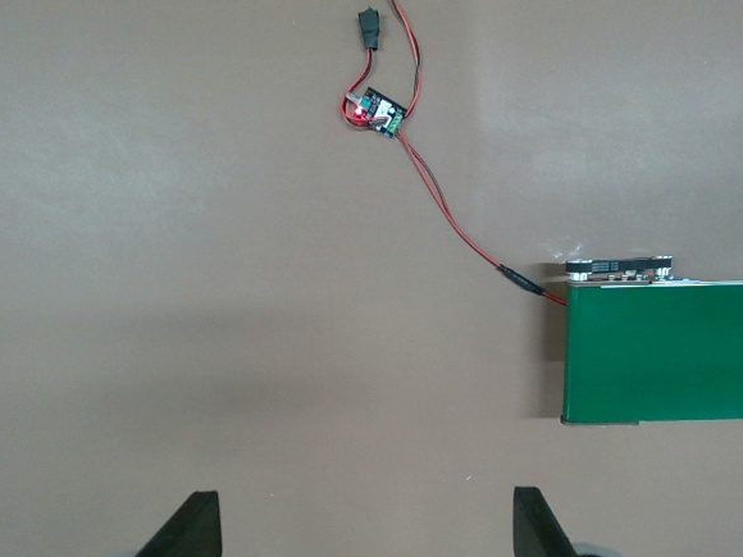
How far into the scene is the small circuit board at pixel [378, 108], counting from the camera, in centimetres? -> 53.4 centimetres.
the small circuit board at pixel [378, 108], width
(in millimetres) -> 34 millimetres.
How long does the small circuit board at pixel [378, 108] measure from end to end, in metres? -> 0.049 metres.
